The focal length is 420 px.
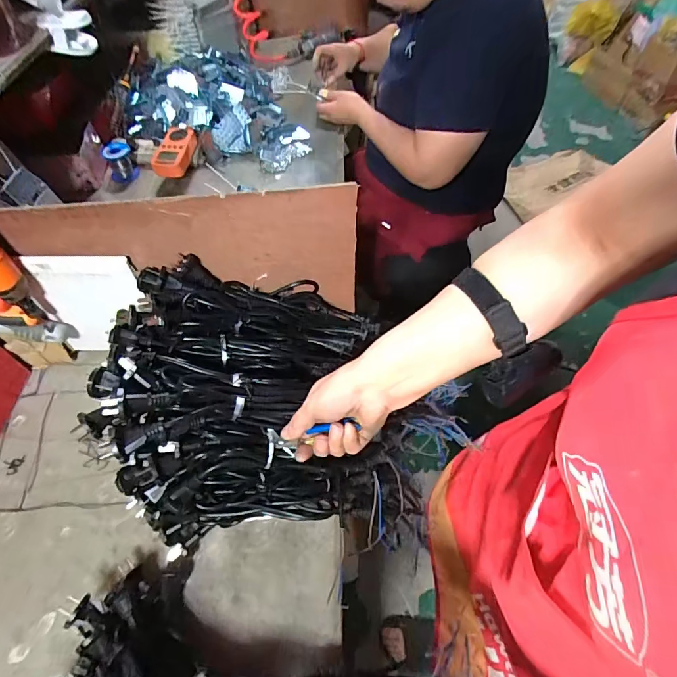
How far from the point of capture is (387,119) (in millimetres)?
917

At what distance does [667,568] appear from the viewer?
0.643 feet

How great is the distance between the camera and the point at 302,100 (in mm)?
974

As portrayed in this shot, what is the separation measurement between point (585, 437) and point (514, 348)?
4.67 inches

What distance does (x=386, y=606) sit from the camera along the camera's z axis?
108.7cm

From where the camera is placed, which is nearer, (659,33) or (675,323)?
(675,323)

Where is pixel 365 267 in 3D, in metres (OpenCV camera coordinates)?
(0.068, -0.192, 1.138)

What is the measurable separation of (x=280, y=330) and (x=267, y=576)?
0.290 metres

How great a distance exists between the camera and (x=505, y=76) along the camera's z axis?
3.086 ft

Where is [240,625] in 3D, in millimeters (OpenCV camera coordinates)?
(-108, 315, 450)

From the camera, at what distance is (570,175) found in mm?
1969

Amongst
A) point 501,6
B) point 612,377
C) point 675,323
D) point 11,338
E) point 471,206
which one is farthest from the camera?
point 471,206

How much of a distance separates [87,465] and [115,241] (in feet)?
1.013

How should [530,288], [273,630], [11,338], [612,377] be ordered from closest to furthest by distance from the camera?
[612,377] → [530,288] → [273,630] → [11,338]

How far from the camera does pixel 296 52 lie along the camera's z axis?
115.9 centimetres

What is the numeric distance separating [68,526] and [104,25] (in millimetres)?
1136

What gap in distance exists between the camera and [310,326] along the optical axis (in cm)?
56.6

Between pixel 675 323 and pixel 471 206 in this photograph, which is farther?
pixel 471 206

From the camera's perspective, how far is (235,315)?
1.675 ft

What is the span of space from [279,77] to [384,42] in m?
0.279

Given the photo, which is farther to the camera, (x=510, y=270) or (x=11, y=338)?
(x=11, y=338)

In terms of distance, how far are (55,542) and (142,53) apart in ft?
3.782

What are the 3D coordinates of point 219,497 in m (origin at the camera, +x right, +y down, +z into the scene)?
(-0.135, 0.179, 0.461)
